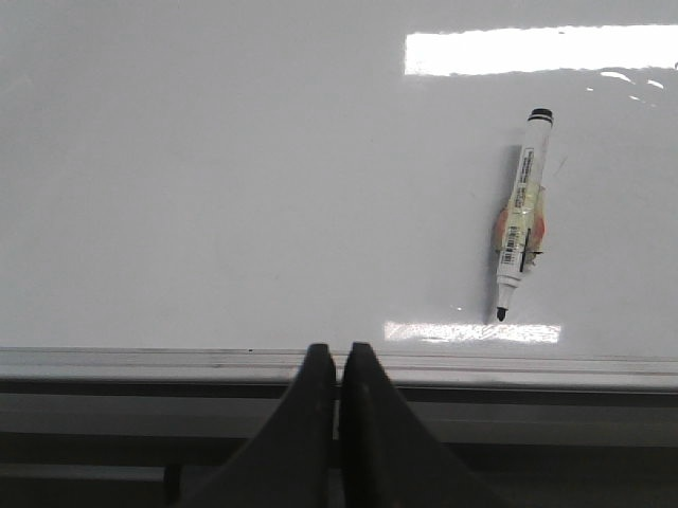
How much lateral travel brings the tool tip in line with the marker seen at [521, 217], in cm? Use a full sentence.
For the fingers to line up with the marker seen at [521, 217], the hand should shift 11.3 cm to the right.
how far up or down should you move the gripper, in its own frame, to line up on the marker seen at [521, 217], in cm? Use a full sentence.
For the arm to point straight at the marker seen at [521, 217], its up/down shift in the gripper's frame is 3.1 cm down.
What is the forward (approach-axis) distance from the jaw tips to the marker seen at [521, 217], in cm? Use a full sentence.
Only counting the approach direction, the marker seen at [521, 217] is forward of the fingertip plane by 20.1 cm.
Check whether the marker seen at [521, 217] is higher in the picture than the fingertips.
Yes.
